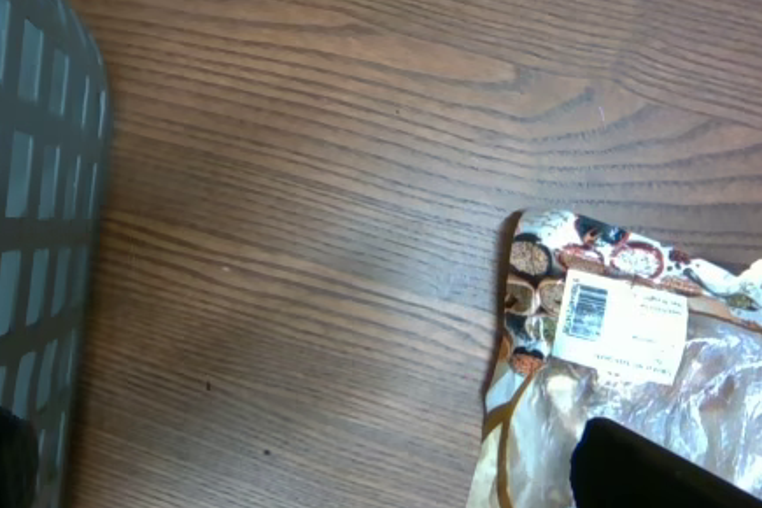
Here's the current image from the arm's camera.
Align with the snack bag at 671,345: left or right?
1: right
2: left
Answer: 1
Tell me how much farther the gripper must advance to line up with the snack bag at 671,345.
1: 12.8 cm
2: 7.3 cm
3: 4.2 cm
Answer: 1
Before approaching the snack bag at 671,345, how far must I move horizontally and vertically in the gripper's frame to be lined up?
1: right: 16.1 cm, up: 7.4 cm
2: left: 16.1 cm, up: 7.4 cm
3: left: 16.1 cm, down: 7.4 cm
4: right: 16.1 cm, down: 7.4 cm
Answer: 4
